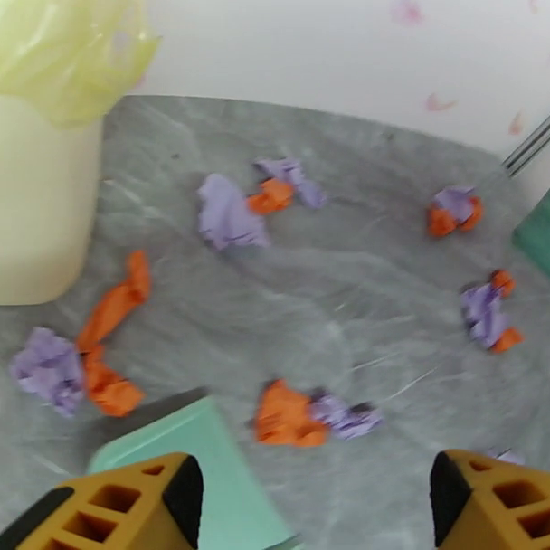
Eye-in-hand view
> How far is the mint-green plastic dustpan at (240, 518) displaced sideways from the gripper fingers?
left: 64 millimetres
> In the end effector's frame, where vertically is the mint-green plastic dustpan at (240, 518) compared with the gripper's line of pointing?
down: 194 millimetres
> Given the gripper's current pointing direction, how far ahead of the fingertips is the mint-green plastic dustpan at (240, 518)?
around 79 millimetres
